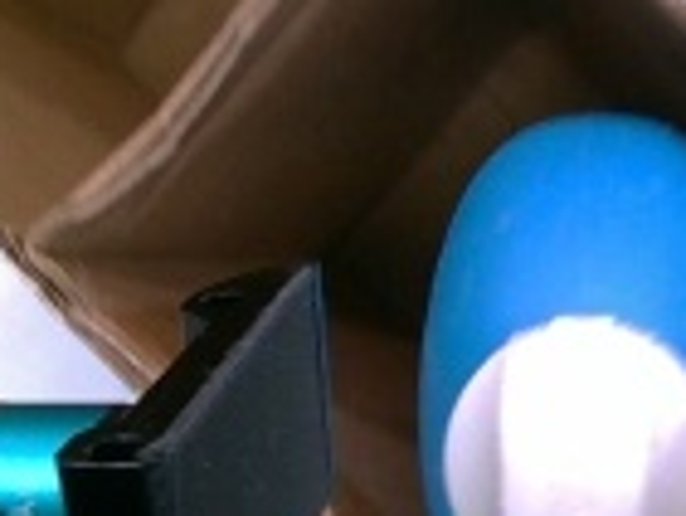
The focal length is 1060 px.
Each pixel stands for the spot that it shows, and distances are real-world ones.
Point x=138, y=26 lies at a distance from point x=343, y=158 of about 120 millimeters.
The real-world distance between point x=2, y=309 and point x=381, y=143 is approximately 165 millimeters.
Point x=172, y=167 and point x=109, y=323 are 28 millimeters apart.
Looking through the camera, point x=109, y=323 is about 170 millimeters away.
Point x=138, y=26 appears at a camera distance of 344 millimeters.
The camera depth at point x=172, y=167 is 181 millimeters.
